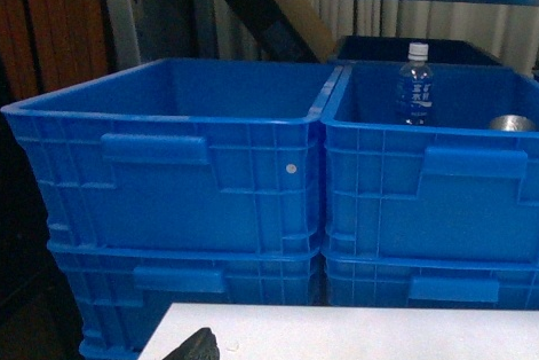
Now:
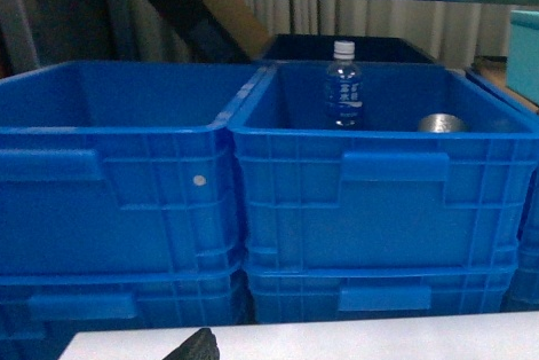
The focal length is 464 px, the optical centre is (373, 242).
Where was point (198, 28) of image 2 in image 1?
[271, 29]
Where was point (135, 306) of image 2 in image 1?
[223, 282]
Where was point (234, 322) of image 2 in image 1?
[309, 303]
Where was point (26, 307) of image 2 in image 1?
[131, 277]
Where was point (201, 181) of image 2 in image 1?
[293, 170]
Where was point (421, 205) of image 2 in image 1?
[496, 201]
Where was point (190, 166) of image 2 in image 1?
[284, 155]
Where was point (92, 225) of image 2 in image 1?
[193, 205]
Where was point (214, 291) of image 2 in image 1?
[294, 273]
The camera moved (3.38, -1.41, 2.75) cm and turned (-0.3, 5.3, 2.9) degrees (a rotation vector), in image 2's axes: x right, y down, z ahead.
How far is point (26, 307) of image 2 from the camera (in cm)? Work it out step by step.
In image 1: (131, 277)
Lens distortion: small
Without the rotation = (131, 277) rotated by (0.3, -5.3, -2.9) degrees = (76, 290)
Shift in x = 76 - 26 = 50 px
Pixels from centre = 76 - 373 = -297 px
Depth = (focal length · move right - pixels from centre · move ahead) / shift = (464 · 3.38 - (-297) · 2.75) / 50 = (1568.32 - (-816.75)) / 50 = 2385.07 / 50 = 47.7 cm
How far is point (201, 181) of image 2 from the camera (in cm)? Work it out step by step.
In image 1: (293, 170)
Lens distortion: small
Without the rotation = (293, 170) rotated by (0.3, -5.3, -2.9) degrees = (244, 171)
Shift in x = 244 - 201 = 43 px
Pixels from centre = 244 - 373 = -129 px
Depth = (focal length · move right - pixels from centre · move ahead) / shift = (464 · 3.38 - (-129) · 2.75) / 43 = (1568.32 - (-354.75)) / 43 = 1923.07 / 43 = 44.7 cm
